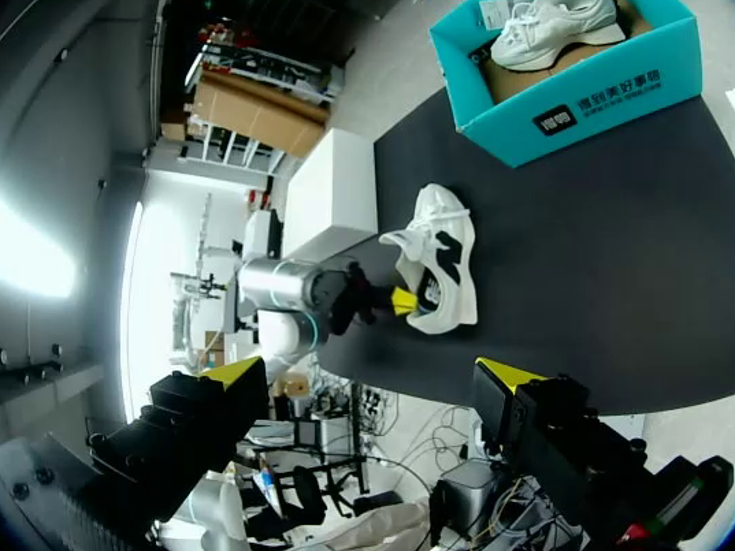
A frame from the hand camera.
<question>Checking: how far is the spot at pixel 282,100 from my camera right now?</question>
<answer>Its depth is about 295.3 cm.</answer>
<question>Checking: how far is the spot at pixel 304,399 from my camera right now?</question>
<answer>Its depth is about 238.5 cm.</answer>
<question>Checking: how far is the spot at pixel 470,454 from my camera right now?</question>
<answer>Its depth is about 109.1 cm.</answer>
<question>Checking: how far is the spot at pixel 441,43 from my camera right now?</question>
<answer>Its depth is about 40.3 cm.</answer>
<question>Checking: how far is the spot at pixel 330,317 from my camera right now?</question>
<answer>Its depth is about 46.8 cm.</answer>
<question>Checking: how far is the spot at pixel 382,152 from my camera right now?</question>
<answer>Its depth is about 78.1 cm.</answer>
